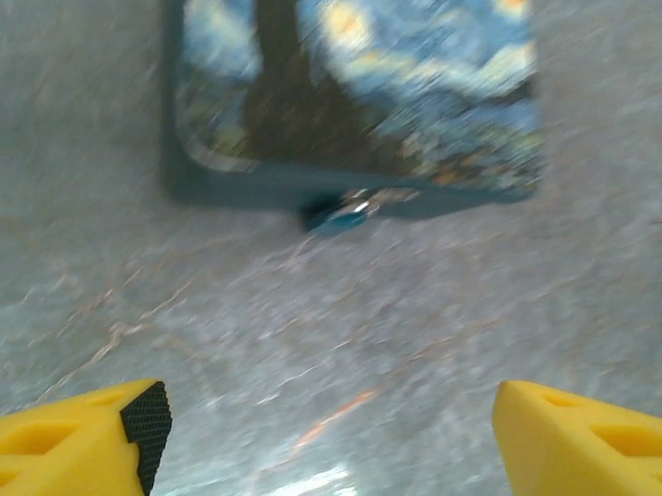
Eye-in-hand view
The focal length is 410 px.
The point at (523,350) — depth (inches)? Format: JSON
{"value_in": 11.5}

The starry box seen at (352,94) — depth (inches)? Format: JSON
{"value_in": 6.0}

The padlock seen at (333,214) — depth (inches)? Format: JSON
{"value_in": 7.6}

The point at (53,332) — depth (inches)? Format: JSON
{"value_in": 6.4}

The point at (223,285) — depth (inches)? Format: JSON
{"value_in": 7.7}

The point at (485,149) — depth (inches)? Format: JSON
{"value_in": 7.2}

